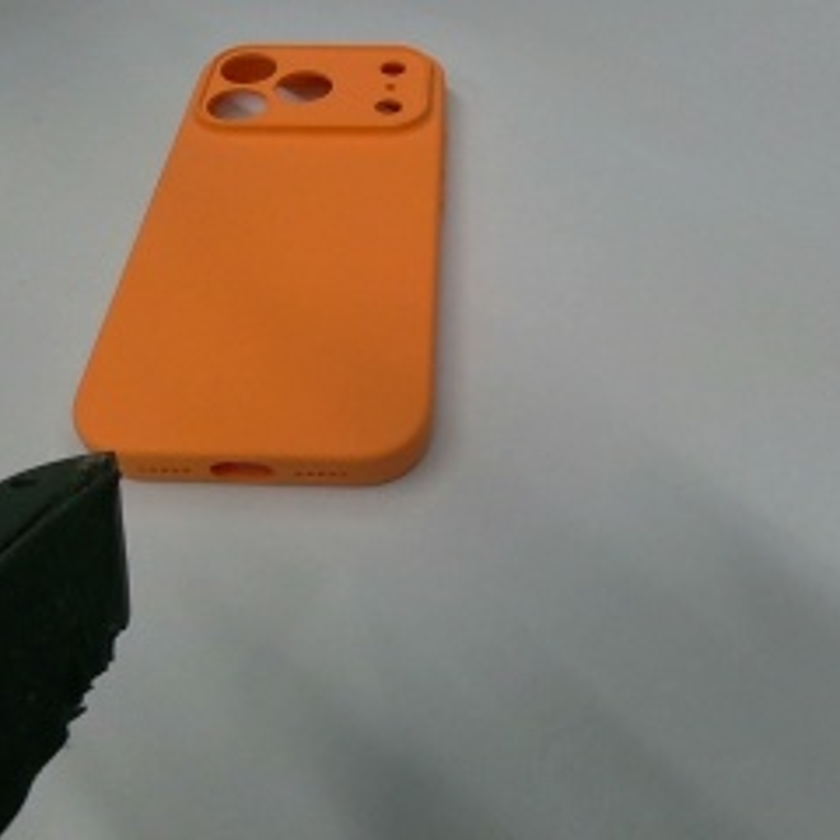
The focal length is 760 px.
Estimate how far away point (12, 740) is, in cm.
6.4
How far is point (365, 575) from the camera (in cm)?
14.6
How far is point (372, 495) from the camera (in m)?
0.156
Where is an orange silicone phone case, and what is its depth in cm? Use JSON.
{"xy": [257, 379], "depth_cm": 16.0}
